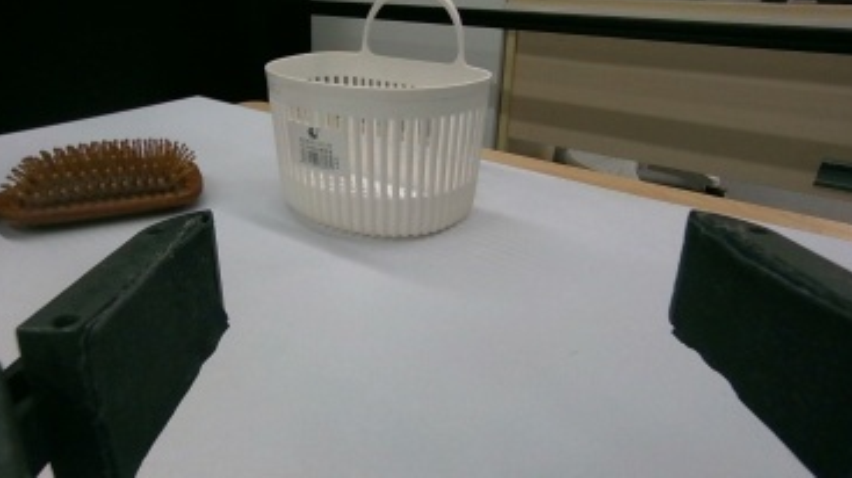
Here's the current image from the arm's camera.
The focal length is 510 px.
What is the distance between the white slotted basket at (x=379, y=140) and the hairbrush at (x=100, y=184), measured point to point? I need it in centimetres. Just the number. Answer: 19.1
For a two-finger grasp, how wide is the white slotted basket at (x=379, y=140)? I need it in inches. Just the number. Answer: 5.6
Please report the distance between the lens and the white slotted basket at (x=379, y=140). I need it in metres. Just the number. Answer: 0.299
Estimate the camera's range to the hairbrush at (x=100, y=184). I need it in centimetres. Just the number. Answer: 33.3
